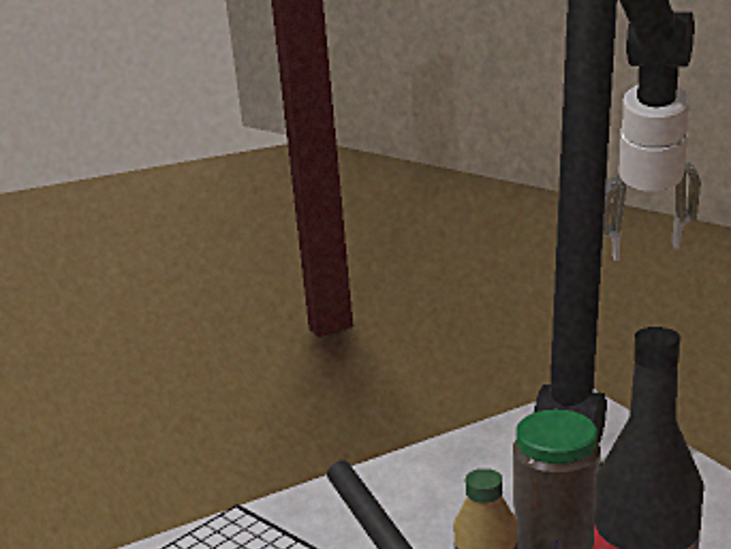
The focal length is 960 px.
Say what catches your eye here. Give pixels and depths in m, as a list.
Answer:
- bottle (650, 509): 0.629 m
- jar (554, 496): 0.796 m

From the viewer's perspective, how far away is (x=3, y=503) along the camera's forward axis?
2331 mm

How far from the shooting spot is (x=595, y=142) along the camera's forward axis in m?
0.85

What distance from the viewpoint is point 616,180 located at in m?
1.13

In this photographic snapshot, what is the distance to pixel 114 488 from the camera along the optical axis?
7.708ft

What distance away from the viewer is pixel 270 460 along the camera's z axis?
2.41 meters

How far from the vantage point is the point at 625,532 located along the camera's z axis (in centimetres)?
64.4

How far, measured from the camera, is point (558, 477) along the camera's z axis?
0.79m
